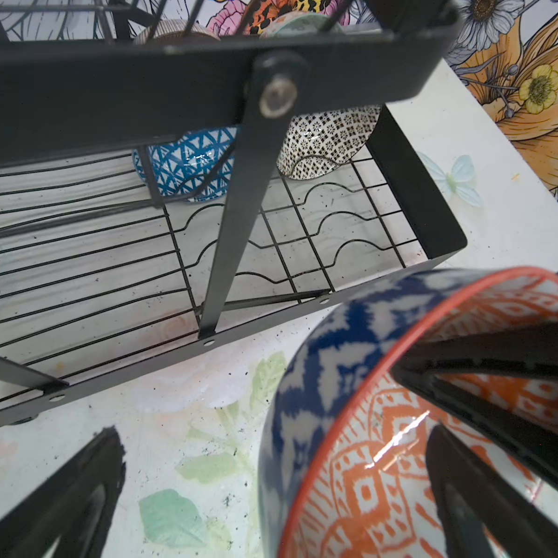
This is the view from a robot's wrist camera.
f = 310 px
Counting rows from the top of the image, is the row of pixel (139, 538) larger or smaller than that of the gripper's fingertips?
larger

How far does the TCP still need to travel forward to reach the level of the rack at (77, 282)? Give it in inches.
7.0

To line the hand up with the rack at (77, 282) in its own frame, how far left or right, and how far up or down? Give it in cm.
left: 16.7, down: 4.3

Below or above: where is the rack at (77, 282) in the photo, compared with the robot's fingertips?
above

